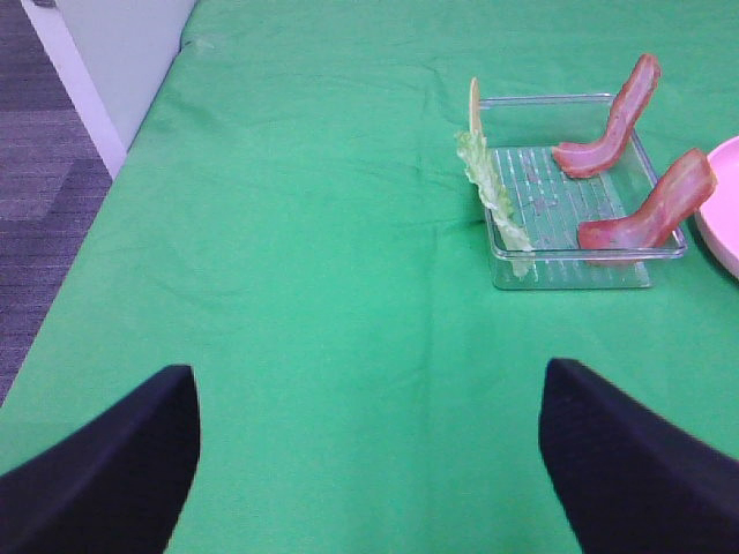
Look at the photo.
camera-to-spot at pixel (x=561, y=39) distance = 26.7 inches
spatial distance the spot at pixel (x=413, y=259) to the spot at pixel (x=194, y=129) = 11.3 inches
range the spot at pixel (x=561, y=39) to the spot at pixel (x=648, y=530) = 27.2 inches
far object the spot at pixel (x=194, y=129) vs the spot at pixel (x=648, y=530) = the spot at pixel (x=194, y=129)
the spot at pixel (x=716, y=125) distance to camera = 22.0 inches
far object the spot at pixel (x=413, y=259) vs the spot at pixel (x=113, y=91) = the spot at pixel (x=113, y=91)
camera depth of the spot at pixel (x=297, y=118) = 23.6 inches
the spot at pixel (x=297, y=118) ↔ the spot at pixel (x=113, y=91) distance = 7.0 inches
